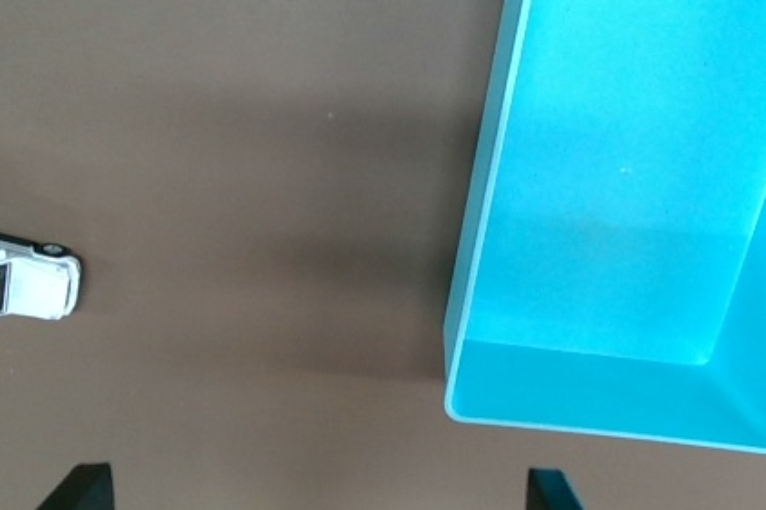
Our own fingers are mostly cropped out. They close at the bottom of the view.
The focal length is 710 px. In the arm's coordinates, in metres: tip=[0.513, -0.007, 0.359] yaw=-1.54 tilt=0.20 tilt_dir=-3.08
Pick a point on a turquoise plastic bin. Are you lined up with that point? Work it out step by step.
Turquoise plastic bin: pixel (708, 88)
Spot straight below the gripper: (349, 160)
Offset right in the picture ≈ 0.255 m
Offset up in the picture ≈ 0.050 m
Picture right, in the arm's axes = (cos(yaw), sin(yaw)) = (cos(-1.54), sin(-1.54)) = (0.031, -1.000)
Picture up, in the arm's axes = (-sin(yaw), cos(yaw)) = (1.000, 0.031)
Move = offset right · picture right + offset up · picture up = 0.255 · (0.031, -1.000) + 0.050 · (1.000, 0.031) = (0.058, -0.253) m
Goal = tip + move = (0.513, -0.007) + (0.058, -0.253) = (0.571, -0.260) m
Length of the move = √(0.058² + (-0.253)²) = 0.260 m
Lined up (within 0.02 m)? 0.260 ≥ 0.02, so no
